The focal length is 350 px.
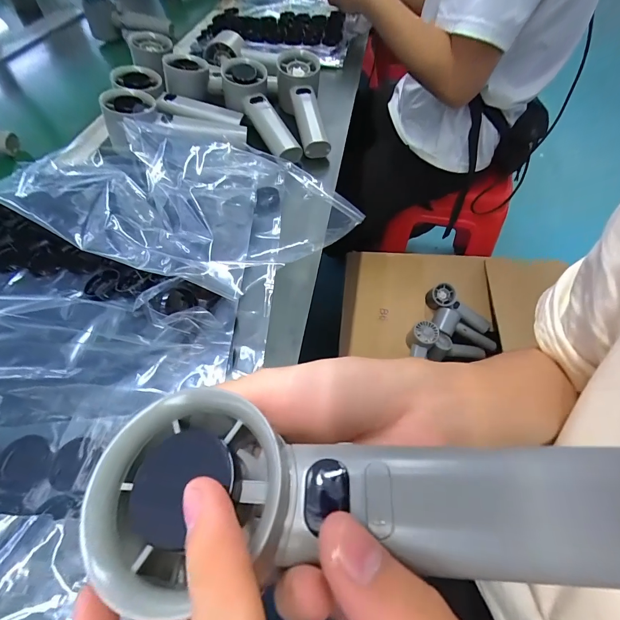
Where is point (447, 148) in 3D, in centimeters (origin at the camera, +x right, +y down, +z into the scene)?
(27.5, -32.2, 68.9)

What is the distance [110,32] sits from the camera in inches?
26.26

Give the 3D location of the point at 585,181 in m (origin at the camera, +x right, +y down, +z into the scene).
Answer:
(0.639, -0.297, 0.801)

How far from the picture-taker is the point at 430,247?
1.290 meters

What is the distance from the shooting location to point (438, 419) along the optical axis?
15.3 cm

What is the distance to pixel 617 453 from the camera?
100 millimetres

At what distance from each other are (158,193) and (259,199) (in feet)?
0.326

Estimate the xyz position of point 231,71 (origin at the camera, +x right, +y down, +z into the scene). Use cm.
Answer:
(-9.8, -29.7, 43.1)

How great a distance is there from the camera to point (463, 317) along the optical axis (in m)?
0.801

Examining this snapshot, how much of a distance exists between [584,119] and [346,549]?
924 mm

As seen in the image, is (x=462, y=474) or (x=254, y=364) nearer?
(x=462, y=474)

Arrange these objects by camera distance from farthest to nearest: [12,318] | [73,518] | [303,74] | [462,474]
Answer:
[303,74] > [12,318] > [73,518] > [462,474]

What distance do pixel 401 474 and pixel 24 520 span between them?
0.210 metres

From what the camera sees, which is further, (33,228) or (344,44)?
(344,44)

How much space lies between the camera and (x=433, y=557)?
9.2 cm

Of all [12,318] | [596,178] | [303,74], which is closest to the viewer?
[12,318]

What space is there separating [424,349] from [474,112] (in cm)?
44.9

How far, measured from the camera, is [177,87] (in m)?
0.453

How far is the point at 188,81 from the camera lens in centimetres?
43.9

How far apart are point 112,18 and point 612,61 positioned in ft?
3.027

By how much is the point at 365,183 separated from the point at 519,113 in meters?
0.318

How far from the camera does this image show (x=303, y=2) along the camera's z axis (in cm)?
78.5

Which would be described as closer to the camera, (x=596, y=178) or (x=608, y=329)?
(x=608, y=329)
